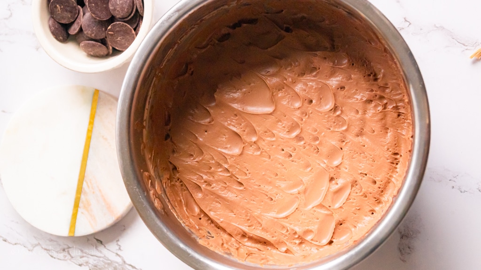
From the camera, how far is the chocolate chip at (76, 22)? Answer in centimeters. 32.0 cm
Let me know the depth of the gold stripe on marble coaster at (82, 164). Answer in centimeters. 33.4 cm
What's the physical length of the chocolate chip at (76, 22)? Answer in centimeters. 1.9 cm
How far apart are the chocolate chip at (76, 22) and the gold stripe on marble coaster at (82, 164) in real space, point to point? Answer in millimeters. 98 mm
